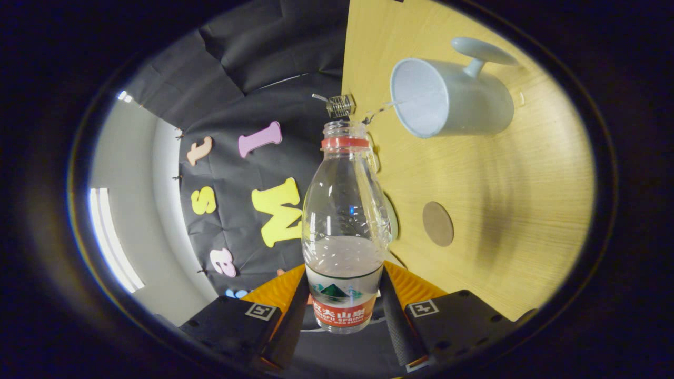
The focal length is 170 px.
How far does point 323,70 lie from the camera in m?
0.767

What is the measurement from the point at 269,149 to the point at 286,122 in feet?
0.655

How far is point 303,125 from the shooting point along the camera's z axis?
856 mm

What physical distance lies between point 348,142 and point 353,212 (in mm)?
47

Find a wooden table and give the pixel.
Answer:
(506,210)

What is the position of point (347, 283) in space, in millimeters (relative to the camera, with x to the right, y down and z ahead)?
(2, 62, 94)

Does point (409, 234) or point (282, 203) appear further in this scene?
point (282, 203)

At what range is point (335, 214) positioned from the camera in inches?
3.75

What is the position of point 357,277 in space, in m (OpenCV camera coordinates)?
(0.008, 0.057, 0.095)

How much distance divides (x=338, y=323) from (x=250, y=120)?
115.8 cm

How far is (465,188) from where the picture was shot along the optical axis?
18.5 centimetres

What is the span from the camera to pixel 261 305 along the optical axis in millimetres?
64

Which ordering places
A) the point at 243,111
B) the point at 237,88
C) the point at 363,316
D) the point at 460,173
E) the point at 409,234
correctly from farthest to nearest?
1. the point at 243,111
2. the point at 237,88
3. the point at 409,234
4. the point at 460,173
5. the point at 363,316

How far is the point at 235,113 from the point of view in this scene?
0.871 meters

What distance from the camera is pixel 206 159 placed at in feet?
2.872

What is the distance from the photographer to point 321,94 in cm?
85.9

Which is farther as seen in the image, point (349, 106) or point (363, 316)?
point (349, 106)

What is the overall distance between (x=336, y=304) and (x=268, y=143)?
38.12 inches
